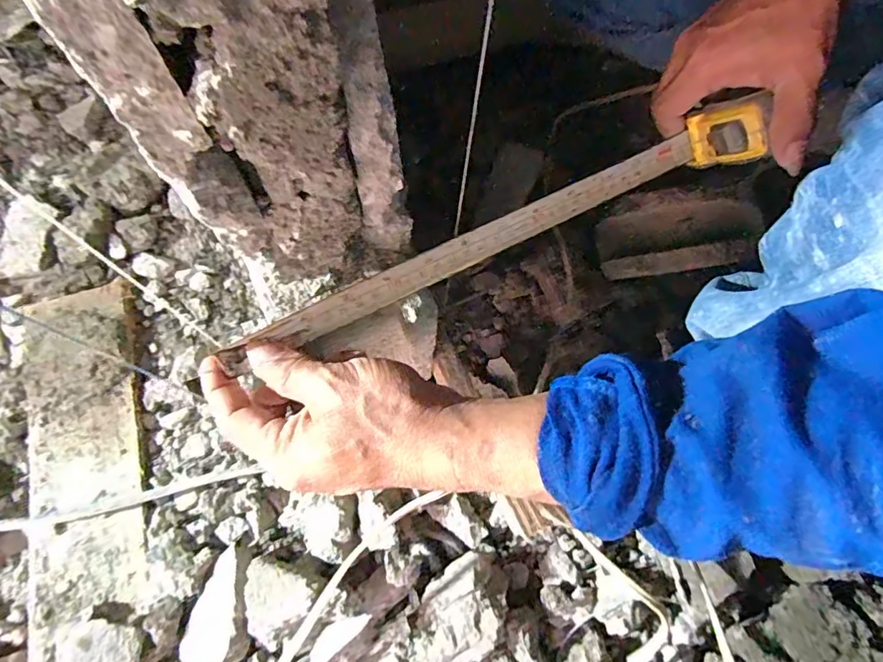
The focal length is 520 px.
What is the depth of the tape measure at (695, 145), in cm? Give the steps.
Edge pixels: (220, 353), (767, 130)
Physical size ≈ 35.3 cm
Apparent size = √((767 - 220)² + (353 - 130)²) = 591 px
Distance from the camera = focal length × physical size / apparent size = 520 × 35.3 / 591 = 31.1 cm
